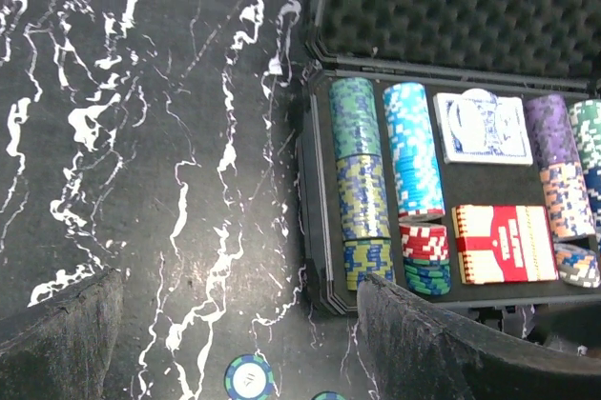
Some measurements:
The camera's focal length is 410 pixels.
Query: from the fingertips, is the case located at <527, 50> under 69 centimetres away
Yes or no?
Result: Yes.
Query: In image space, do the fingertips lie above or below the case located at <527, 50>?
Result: Below.
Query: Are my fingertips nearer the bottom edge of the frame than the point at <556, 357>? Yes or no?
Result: No.
